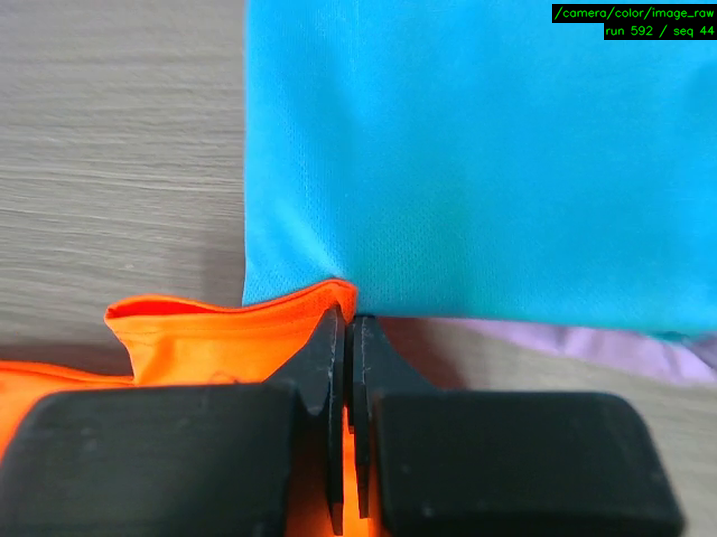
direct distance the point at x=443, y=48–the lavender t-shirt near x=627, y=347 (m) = 0.16
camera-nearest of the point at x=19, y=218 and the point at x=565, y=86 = point at x=565, y=86
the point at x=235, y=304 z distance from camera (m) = 0.27
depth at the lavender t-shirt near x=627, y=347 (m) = 0.20
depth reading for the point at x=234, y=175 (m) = 0.26
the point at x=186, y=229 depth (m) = 0.28
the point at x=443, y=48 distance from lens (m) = 0.19
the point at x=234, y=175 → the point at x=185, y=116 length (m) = 0.05
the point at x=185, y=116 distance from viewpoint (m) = 0.27
